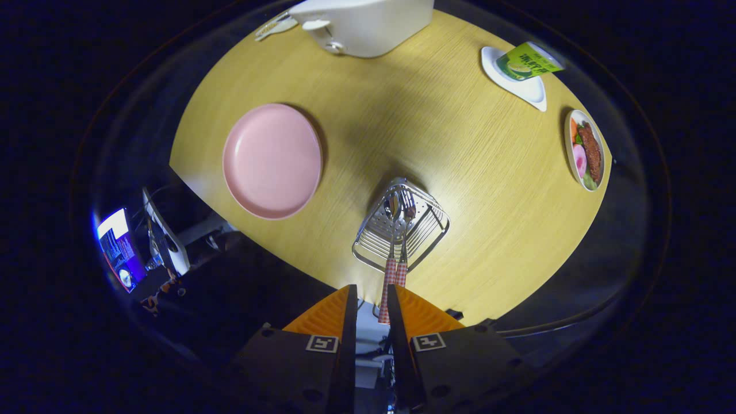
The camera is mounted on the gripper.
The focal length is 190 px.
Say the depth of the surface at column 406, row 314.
97 mm.
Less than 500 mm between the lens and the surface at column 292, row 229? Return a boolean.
True
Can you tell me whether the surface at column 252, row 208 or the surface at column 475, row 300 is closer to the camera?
The surface at column 252, row 208.
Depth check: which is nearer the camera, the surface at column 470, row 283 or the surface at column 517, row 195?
The surface at column 517, row 195.
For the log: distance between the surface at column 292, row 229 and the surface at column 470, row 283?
371 mm.
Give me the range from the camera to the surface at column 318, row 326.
81 mm.
